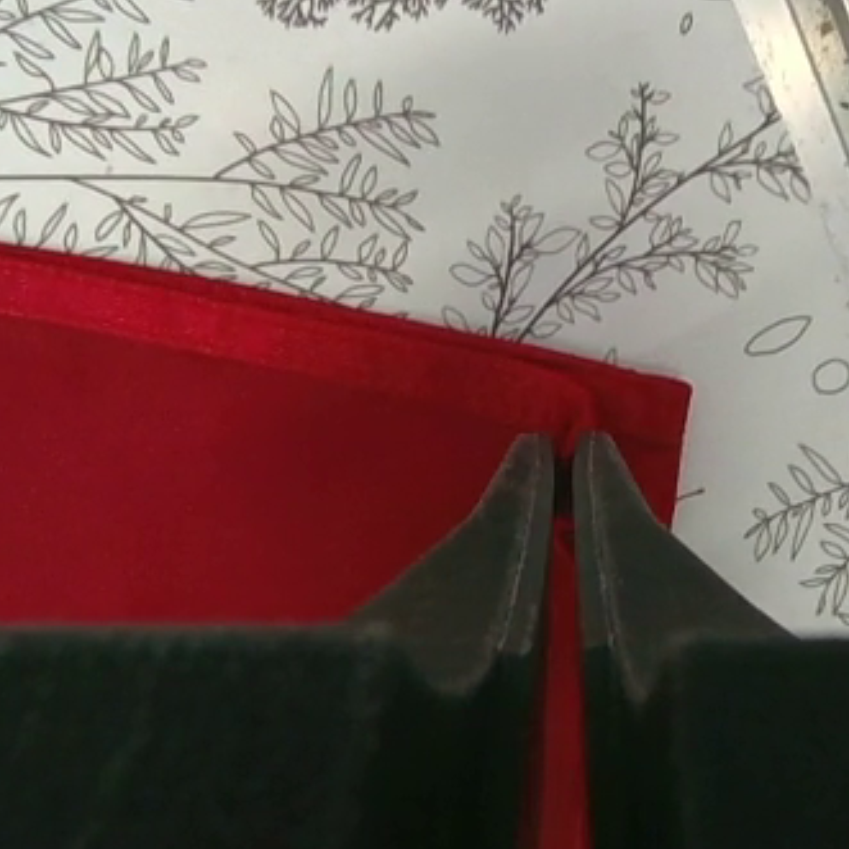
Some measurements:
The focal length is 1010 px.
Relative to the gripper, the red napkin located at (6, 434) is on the left.
